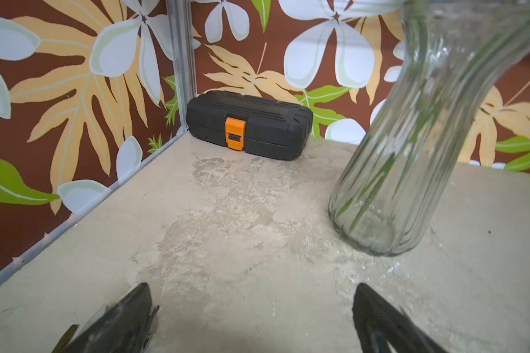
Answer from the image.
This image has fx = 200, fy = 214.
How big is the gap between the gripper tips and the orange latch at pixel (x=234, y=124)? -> 30.9 cm.
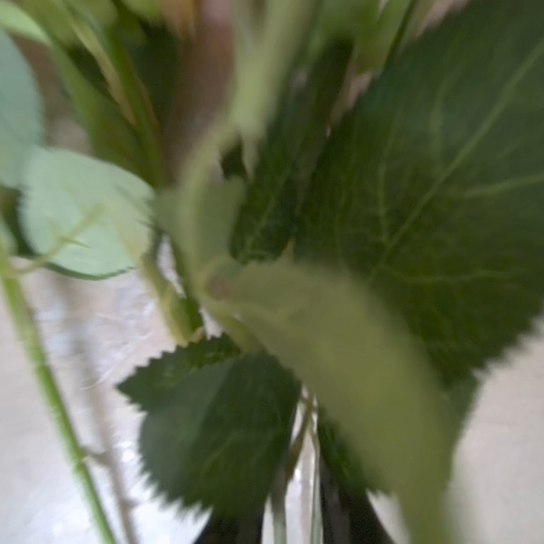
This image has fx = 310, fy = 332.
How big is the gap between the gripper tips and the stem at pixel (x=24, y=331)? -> 10.4 cm.
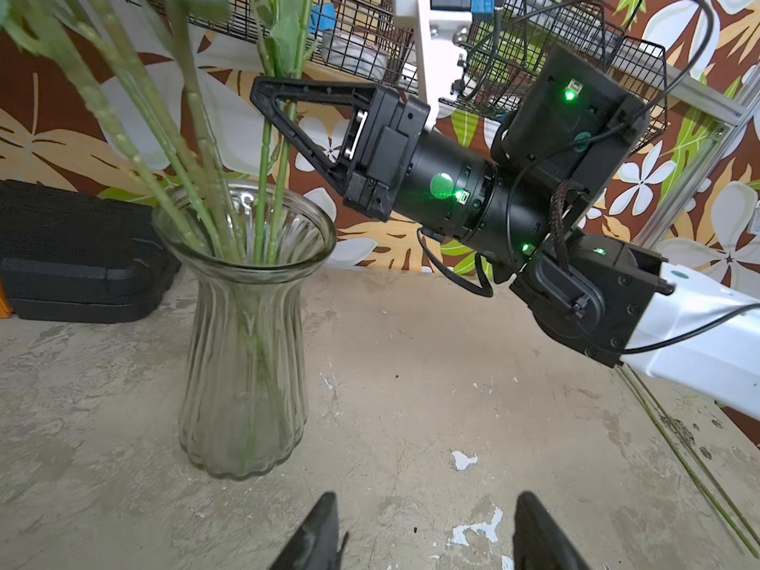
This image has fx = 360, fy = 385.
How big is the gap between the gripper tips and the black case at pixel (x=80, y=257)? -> 42.0 cm.
